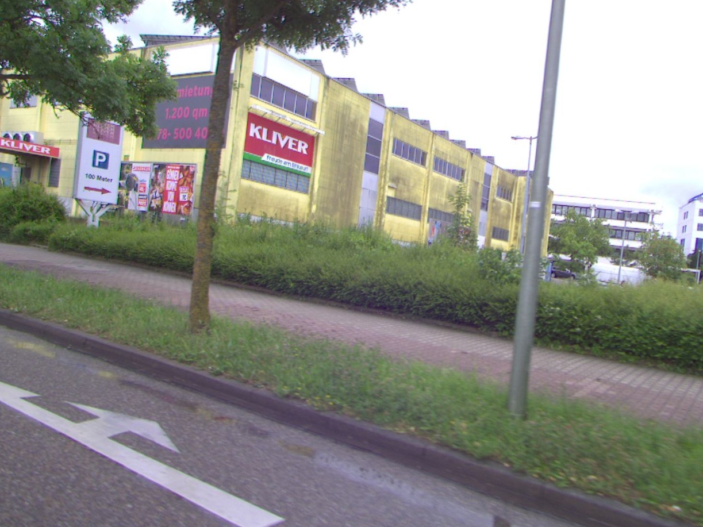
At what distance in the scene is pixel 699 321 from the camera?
30.0ft

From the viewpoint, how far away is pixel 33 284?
33.9 feet

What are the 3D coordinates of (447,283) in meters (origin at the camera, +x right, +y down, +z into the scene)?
(2.09, 0.41, 12.11)

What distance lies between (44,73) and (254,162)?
2046 centimetres

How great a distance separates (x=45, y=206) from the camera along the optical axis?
79.3 feet

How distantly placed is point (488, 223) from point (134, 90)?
48664 mm

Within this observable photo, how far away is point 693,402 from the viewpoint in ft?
22.8

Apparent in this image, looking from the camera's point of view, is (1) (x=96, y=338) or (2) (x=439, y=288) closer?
(1) (x=96, y=338)

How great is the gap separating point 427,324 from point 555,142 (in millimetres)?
7024

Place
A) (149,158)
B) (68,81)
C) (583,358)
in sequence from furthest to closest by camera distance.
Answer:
(149,158) > (68,81) > (583,358)

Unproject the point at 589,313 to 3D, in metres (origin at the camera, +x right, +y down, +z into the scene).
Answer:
(4.48, 0.90, 10.25)

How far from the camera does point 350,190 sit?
132ft

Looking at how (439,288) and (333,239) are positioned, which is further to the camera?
(333,239)

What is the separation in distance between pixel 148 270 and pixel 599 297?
43.0 feet

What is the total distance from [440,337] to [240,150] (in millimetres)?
23731

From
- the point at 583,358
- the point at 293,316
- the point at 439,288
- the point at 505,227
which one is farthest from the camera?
the point at 505,227

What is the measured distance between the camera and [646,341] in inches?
370

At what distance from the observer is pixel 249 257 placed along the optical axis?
15.7 metres

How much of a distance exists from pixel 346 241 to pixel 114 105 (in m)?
6.69

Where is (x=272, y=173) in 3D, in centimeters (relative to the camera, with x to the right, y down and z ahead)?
(-455, -510, 3411)

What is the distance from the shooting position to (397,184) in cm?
4480

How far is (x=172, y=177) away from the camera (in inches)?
1242

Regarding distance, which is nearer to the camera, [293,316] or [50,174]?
[293,316]
